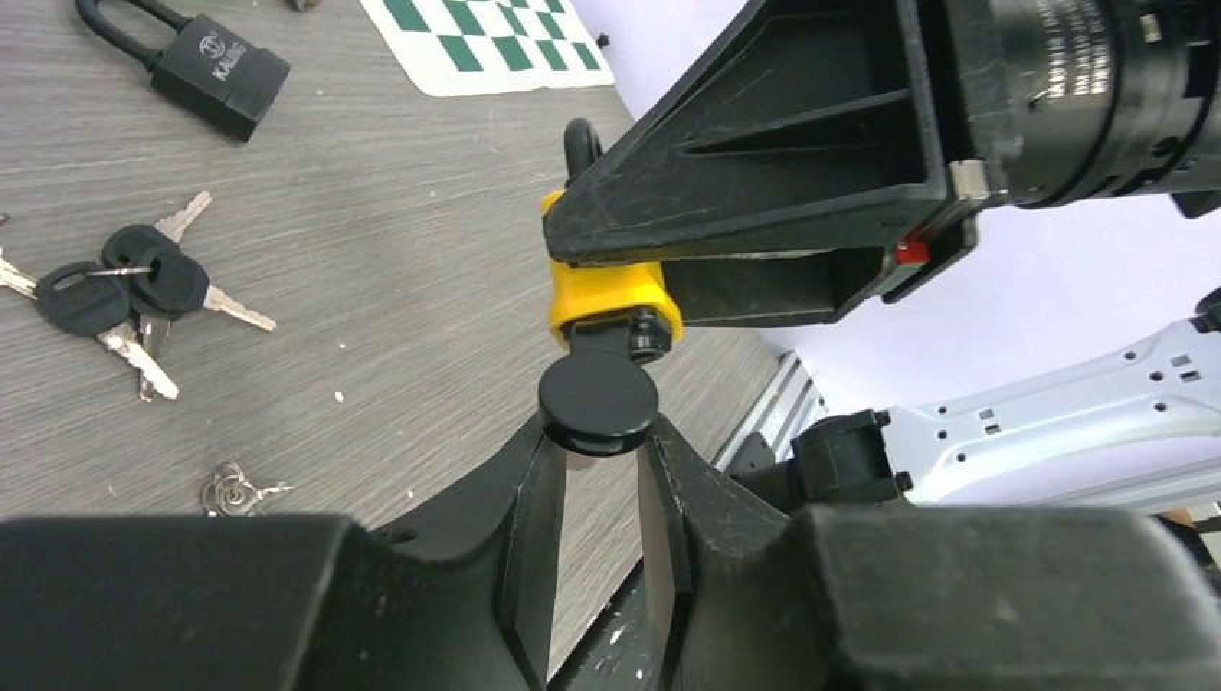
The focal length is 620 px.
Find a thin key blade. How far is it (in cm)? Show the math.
Pixel: (120, 341)
Endpoints: (112, 330), (177, 395)
Size in the image = √((177 − 112)² + (395 − 330)²) = 92 px
Actual size ≈ 3.7 cm
Distance from the camera = focal length × actual size ÷ size in the image = 620 × 3.7 ÷ 92 = 24.9 cm
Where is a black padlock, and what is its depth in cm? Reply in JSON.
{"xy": [218, 75], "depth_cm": 31.3}
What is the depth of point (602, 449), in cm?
11.8
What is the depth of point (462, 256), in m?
0.426
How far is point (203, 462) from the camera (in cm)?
26.0
